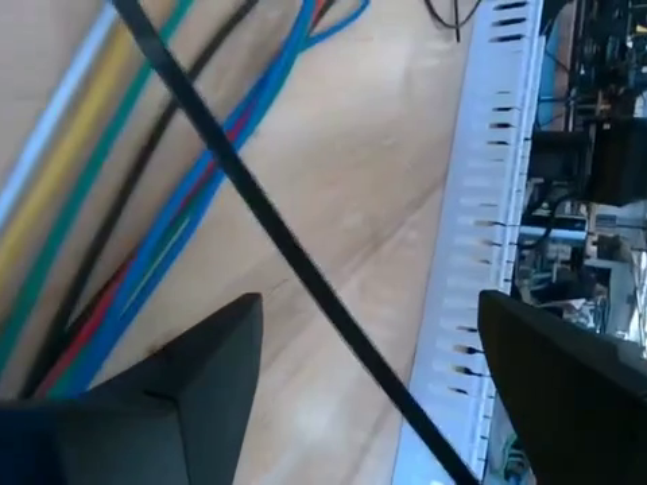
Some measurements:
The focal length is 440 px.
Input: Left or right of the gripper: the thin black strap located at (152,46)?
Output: Left.
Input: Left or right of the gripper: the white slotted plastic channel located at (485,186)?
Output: Right.
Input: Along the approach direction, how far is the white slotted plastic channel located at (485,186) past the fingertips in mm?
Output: 196 millimeters.
